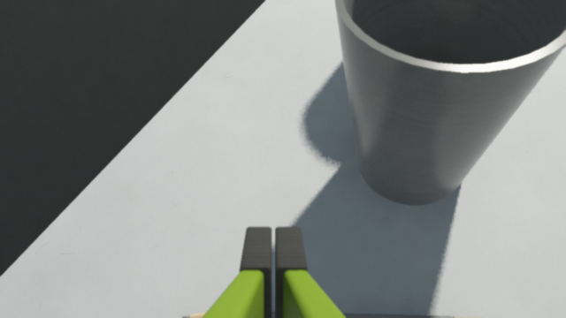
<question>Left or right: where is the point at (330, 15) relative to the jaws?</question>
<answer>Right.</answer>
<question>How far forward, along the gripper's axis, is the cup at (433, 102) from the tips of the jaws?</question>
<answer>0.8 inches.</answer>
